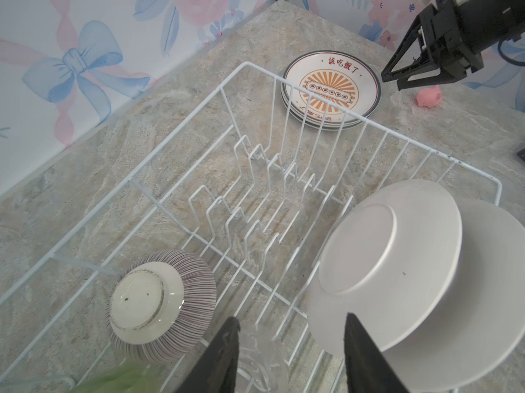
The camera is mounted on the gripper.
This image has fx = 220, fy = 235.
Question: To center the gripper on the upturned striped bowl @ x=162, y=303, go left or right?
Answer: left

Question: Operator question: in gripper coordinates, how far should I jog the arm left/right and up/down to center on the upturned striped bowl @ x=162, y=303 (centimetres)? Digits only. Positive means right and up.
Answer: -11.7, -8.7

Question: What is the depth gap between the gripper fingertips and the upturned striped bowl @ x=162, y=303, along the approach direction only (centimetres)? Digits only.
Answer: 8.7

